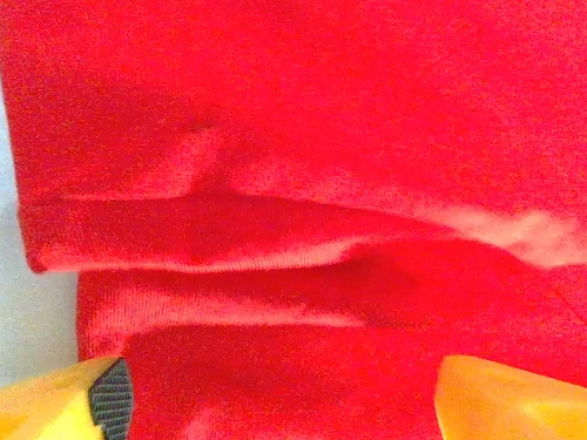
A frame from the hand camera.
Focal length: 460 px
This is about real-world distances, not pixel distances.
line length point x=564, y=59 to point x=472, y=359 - 3.1 inches
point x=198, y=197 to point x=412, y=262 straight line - 2.3 inches
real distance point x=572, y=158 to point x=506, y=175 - 0.8 inches
